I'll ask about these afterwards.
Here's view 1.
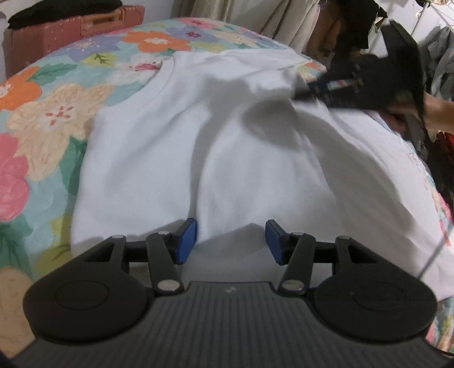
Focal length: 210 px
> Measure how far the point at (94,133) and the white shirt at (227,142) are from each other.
131 millimetres
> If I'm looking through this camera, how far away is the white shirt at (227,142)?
213 millimetres
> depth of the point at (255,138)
231 millimetres
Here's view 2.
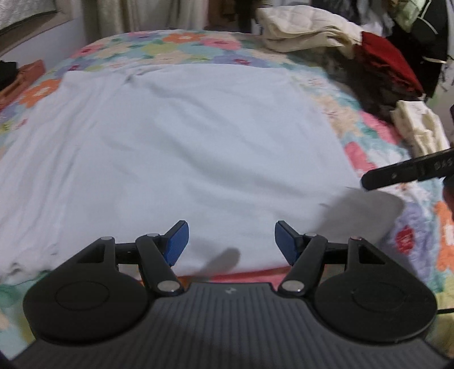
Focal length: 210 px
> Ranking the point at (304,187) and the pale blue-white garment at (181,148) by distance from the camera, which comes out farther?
the pale blue-white garment at (181,148)
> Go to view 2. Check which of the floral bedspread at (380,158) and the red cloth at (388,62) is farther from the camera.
the red cloth
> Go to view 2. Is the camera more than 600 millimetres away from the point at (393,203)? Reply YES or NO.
NO
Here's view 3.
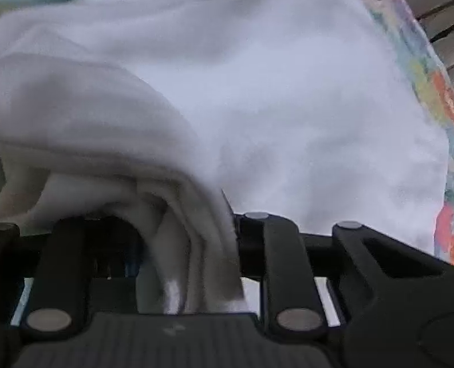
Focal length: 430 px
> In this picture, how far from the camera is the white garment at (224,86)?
235 millimetres
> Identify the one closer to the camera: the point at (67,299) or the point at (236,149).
the point at (67,299)
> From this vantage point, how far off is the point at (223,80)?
234 millimetres
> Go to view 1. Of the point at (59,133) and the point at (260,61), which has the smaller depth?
the point at (59,133)
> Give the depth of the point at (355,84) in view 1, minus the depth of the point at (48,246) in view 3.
125 millimetres
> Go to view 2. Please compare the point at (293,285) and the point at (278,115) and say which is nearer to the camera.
the point at (293,285)
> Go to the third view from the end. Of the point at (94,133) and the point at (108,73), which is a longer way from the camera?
the point at (108,73)
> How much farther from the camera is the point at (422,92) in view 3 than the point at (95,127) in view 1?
522 millimetres
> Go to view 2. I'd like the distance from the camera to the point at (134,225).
215 millimetres
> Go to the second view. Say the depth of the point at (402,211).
256 millimetres
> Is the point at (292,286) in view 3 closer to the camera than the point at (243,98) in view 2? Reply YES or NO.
YES
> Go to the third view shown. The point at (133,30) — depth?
203 millimetres
